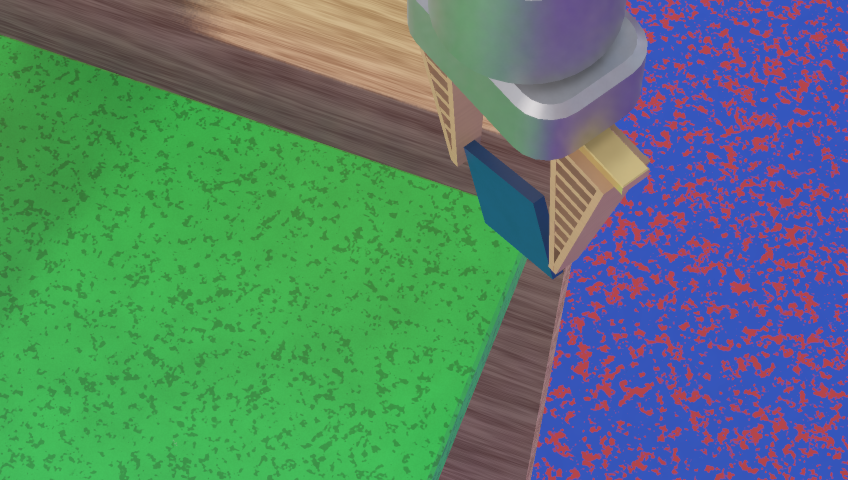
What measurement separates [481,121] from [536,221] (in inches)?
1.99

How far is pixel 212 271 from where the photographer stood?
1.070 meters

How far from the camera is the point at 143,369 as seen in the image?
1043 millimetres

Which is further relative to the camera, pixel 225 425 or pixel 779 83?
pixel 779 83

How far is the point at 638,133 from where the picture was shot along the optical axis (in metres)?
1.843

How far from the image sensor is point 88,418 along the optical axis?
3.379 ft

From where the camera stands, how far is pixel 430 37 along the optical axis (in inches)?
32.31

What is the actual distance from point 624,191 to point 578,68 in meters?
0.057

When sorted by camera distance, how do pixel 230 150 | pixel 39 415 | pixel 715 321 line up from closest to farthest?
pixel 39 415
pixel 230 150
pixel 715 321

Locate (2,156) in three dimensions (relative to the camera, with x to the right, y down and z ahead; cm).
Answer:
(-21.1, -4.2, 109.8)

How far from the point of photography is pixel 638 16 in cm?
190.1

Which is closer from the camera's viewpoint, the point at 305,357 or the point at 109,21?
the point at 305,357

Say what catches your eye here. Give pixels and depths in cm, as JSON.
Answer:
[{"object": "tile", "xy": [511, 206], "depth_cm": 93.7}]

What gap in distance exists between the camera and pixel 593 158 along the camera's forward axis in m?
0.819

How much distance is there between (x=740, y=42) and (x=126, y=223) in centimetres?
92.6

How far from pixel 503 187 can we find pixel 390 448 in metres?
0.161

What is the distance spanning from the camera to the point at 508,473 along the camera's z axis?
1.493 m

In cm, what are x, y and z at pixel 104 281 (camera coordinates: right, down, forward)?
(-15.5, 2.0, 106.5)
